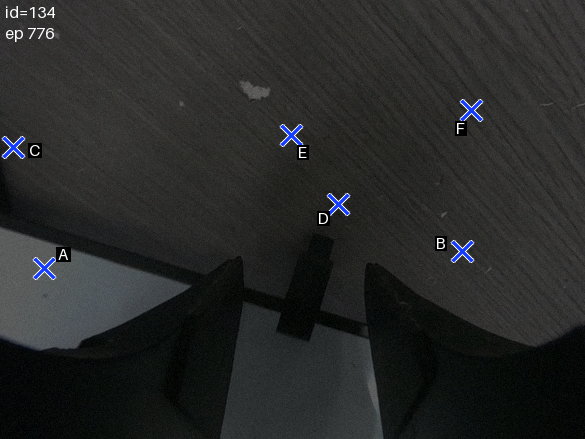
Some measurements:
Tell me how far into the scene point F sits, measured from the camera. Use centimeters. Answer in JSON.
{"value_cm": 12.5}

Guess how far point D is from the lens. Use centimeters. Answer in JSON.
{"value_cm": 15.3}

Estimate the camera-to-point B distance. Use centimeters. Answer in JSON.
{"value_cm": 15.6}

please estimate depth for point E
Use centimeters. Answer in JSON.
{"value_cm": 14.0}

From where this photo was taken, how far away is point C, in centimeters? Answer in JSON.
{"value_cm": 16.2}

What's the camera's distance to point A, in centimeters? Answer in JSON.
{"value_cm": 14.8}

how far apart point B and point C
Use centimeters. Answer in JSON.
{"value_cm": 18.5}

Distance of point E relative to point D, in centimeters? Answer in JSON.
{"value_cm": 3.3}

